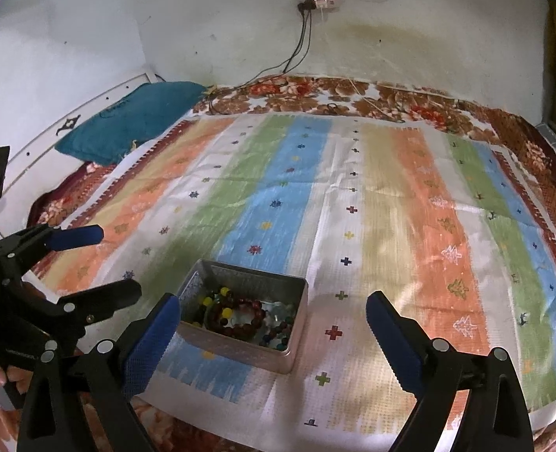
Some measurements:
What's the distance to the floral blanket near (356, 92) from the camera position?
82.6 cm
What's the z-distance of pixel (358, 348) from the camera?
24.1 cm
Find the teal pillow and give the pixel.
(133, 120)
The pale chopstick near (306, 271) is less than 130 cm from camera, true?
no pale chopstick visible
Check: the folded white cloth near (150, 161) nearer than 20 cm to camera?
no folded white cloth in this image
